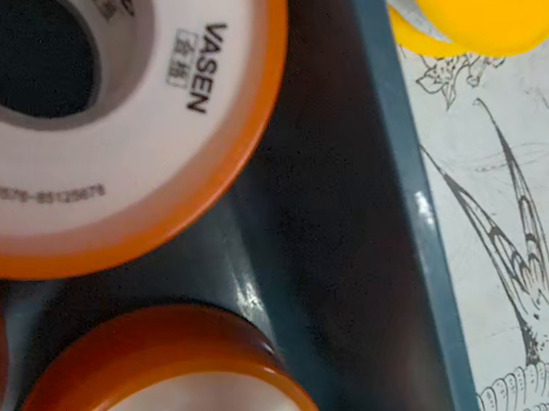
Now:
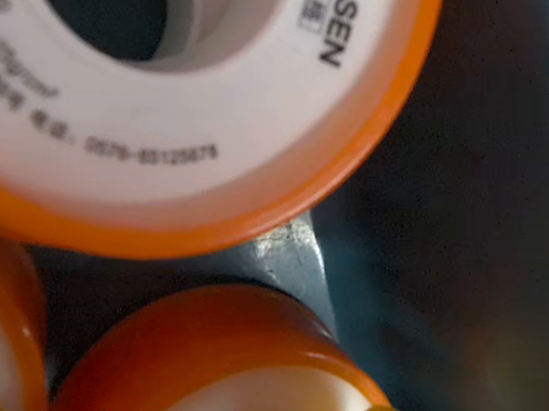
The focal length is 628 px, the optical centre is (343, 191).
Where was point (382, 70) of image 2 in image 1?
[241, 112]
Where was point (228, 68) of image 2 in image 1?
[108, 122]
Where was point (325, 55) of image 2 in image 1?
[192, 104]
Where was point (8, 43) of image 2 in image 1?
out of view
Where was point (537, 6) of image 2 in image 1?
[361, 53]
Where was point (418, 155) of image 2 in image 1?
[311, 178]
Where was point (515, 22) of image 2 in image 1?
[350, 66]
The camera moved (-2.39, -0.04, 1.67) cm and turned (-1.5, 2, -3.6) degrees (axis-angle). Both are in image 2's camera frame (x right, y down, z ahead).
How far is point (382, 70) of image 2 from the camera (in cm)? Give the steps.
Match in image 1: (241, 112)
Lens distortion: small, but non-square pixels can throw off triangulation
Depth by eye ≈ 8.3 cm
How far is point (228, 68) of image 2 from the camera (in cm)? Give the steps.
Match in image 1: (108, 122)
Lens distortion: small, but non-square pixels can throw off triangulation
Depth by eye ≈ 7.6 cm
